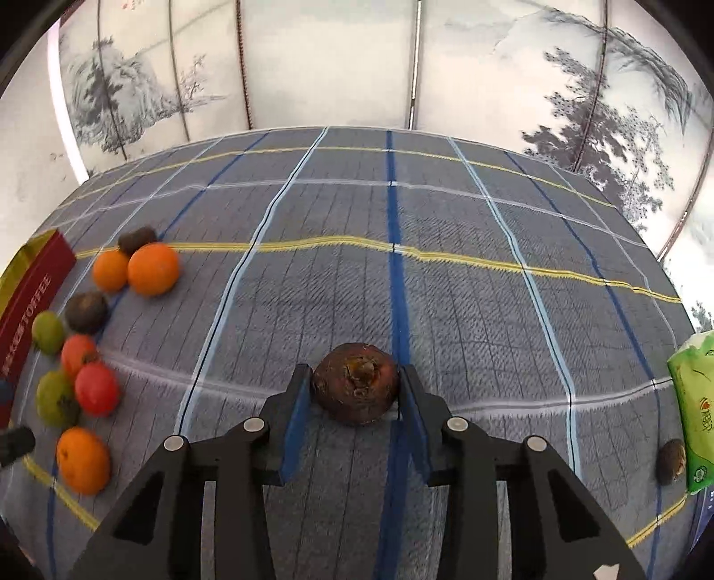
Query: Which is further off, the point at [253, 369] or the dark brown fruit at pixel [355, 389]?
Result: the point at [253, 369]
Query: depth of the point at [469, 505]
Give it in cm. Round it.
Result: roughly 5 cm
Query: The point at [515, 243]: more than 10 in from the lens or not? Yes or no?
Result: no
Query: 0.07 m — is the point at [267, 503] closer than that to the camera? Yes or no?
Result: no
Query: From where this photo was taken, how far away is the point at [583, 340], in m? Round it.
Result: roughly 0.14 m
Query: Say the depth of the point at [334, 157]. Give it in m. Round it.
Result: roughly 0.30 m
